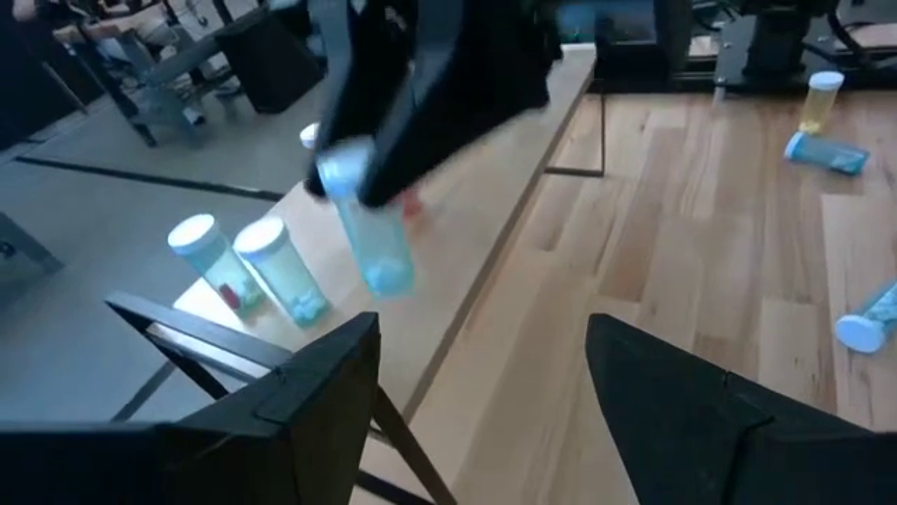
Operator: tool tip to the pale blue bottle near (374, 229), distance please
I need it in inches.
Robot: Distance is 3.3 inches.
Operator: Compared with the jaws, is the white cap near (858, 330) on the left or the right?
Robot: Right, judging by the image.
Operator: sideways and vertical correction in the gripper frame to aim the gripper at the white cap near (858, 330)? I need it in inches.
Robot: You'd move 10.6 inches right and 3.9 inches down.
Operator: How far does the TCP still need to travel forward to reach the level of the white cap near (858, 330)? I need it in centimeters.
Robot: 17.9 centimeters in the pointing direction.
